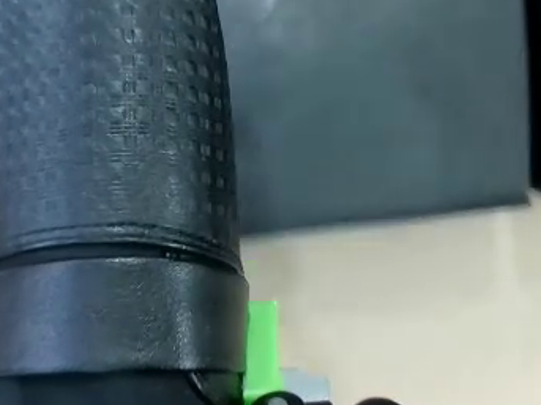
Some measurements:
Does the spot at pixel (385, 352) fall at a range of less than 200 mm from the camera? Answer in JSON.
=> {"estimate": false}
Need depth of the glossy black loafer at (92, 112) from the camera. (in mm) Answer in JSON.
=> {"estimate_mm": 105}
Depth reading at the spot at pixel (526, 148)? (in mm) Answer in JSON.
=> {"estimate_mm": 311}
